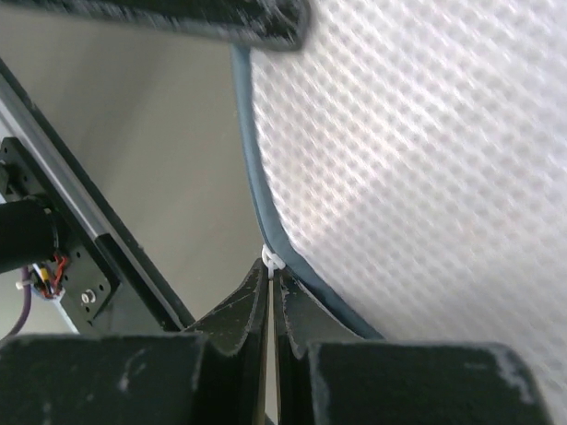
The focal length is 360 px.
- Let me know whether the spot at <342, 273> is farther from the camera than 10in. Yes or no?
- No
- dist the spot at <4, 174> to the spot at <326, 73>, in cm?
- 40.1cm
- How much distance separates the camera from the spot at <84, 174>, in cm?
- 33.6cm
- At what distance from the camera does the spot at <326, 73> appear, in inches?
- 4.2in
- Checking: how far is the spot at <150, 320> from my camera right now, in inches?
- 12.5in
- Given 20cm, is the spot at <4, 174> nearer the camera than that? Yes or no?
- No
